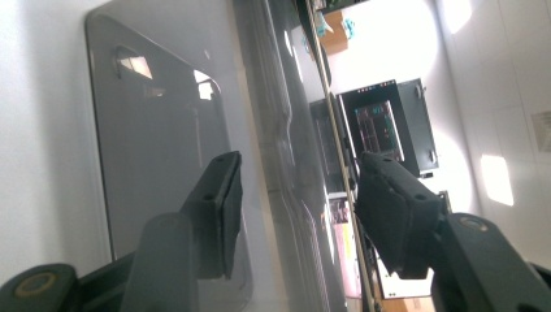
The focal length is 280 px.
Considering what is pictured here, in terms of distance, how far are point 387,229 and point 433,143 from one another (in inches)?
174.39

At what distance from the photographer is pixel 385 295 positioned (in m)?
1.60

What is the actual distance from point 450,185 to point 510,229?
2.668 ft

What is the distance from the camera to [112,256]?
0.14 metres

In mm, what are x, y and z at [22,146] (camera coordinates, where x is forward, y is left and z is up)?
(111, 100, 4)

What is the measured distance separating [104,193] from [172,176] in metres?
0.06

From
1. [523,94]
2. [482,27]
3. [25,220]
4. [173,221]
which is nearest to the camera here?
[173,221]

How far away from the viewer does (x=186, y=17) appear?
0.27 m

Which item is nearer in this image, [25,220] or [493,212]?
[25,220]

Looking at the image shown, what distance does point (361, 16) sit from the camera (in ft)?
13.43

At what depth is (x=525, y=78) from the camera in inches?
102.96

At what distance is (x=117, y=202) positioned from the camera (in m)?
0.15

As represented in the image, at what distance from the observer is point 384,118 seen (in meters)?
1.68

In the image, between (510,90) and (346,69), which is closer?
(510,90)

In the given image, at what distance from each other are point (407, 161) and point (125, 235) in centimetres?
171.0

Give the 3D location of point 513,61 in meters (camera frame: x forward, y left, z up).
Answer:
(2.719, -2.318, 0.908)

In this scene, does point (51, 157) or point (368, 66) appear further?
point (368, 66)

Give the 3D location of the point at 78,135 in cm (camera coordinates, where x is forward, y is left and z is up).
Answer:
(13.5, 9.4, 0.9)

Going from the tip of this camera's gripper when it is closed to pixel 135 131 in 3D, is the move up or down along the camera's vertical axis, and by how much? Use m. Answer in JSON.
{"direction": "up", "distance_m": 0.021}

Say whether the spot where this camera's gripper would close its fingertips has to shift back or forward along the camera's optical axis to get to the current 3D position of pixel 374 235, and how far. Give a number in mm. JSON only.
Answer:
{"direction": "back", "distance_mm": 26}

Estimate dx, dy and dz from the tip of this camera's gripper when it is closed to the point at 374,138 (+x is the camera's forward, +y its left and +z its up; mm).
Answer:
(1575, -589, 108)

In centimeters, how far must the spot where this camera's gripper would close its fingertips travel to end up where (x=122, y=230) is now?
9.8

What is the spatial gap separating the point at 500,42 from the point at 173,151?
3715 mm

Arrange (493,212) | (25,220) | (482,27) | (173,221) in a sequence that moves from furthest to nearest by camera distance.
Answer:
1. (493,212)
2. (482,27)
3. (25,220)
4. (173,221)

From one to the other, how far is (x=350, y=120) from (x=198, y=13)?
1.54m

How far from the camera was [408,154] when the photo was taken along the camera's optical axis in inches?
64.22

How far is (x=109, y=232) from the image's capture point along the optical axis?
5.49 inches
